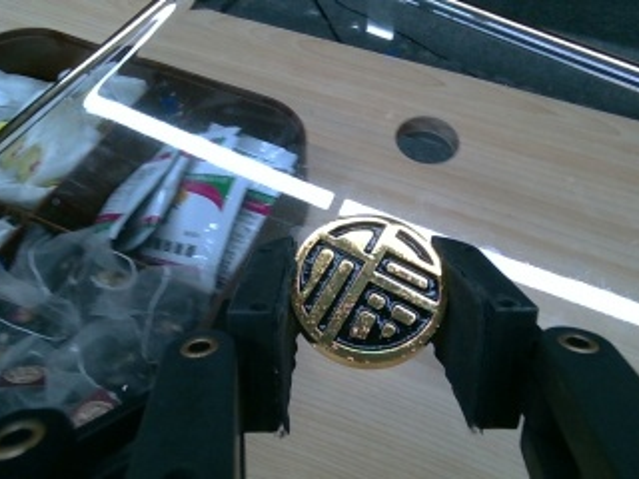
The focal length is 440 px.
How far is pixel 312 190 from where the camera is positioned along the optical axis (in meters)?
0.314

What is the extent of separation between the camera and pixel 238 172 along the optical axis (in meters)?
0.257

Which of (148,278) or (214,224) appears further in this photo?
(214,224)

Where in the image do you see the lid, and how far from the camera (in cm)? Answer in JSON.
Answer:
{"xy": [106, 150], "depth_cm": 27.9}

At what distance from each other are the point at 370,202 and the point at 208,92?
0.132 metres

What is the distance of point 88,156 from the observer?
10.52 inches

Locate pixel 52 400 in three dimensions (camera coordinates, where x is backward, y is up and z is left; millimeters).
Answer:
(-193, -71, 118)

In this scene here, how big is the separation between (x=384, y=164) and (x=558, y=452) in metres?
0.276

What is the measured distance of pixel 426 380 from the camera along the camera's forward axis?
247 millimetres

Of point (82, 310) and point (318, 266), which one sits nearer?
point (318, 266)

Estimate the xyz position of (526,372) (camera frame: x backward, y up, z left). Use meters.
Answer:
(-0.071, -0.022, -0.034)

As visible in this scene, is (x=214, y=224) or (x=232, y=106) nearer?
(x=214, y=224)

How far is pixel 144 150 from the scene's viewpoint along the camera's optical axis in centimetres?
29.2

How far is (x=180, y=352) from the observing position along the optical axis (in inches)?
2.62

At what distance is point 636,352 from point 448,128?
0.200 metres

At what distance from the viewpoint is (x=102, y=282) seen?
0.219 m

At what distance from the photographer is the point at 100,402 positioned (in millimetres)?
190

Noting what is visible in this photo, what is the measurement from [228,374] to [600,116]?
395 mm
